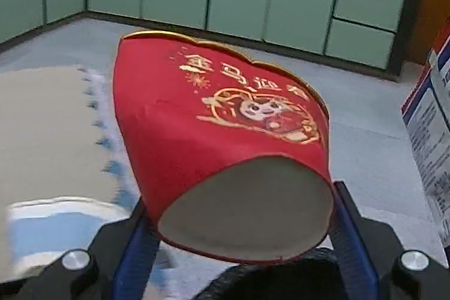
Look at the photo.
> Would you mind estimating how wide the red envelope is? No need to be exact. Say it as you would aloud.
Fifty-seven millimetres
